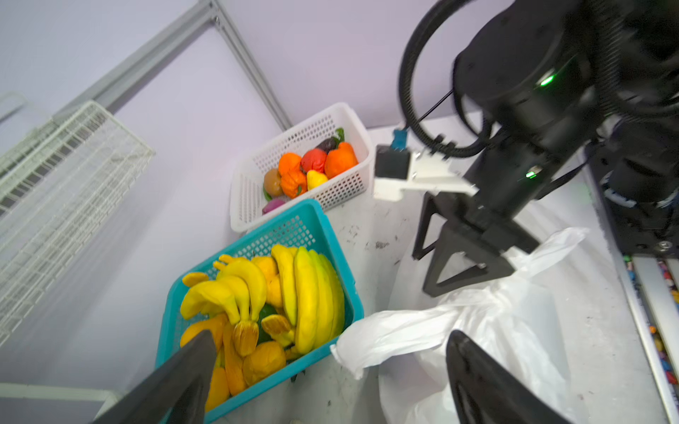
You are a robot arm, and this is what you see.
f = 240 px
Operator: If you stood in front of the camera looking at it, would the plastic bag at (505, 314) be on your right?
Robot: No.
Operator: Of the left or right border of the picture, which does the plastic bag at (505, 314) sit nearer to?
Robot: Right.
